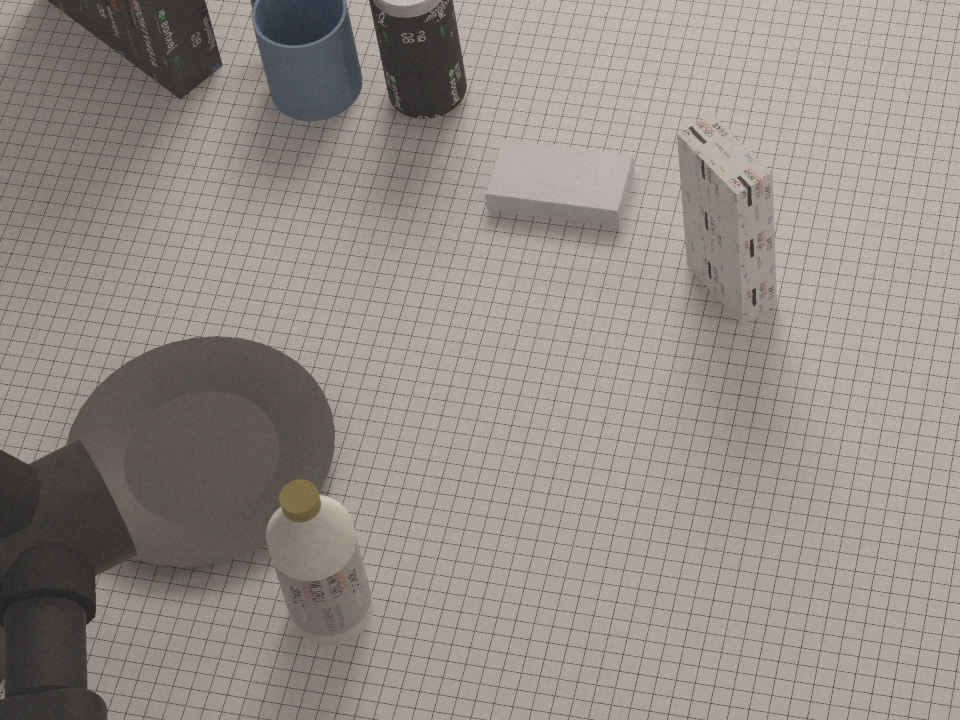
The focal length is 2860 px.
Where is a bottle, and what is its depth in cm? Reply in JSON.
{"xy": [319, 565], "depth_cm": 216.0}
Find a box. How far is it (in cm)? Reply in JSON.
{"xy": [728, 218], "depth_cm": 228.8}
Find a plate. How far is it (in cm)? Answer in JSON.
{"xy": [205, 445], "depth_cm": 237.4}
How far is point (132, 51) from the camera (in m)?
2.608
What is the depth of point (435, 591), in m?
2.274
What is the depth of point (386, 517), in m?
2.319
